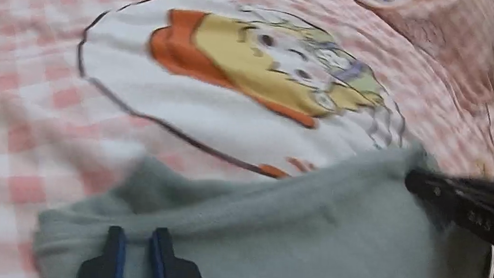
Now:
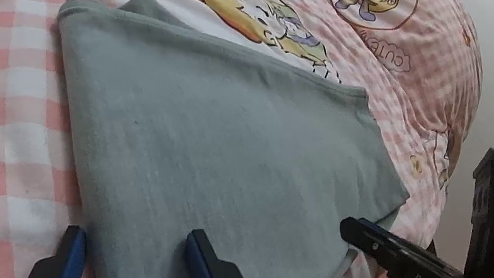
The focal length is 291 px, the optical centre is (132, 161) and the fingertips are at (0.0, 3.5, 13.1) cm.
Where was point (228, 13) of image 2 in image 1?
[262, 85]
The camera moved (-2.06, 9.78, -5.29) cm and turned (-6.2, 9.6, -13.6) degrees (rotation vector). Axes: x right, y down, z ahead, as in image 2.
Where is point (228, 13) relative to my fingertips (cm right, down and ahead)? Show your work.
In image 1: (262, 85)
Lens distortion: too large to triangulate
Depth ≈ 26.6 cm
Right of the camera ≈ 10.1 cm
Down from the camera ≈ -15.7 cm
From the fingertips = (right, down, depth) − fingertips = (10.1, -15.7, 26.6) − (0.0, 3.5, 13.1) = (10.1, -19.2, 13.5) cm
Would the fingertips close on that exact spot? no
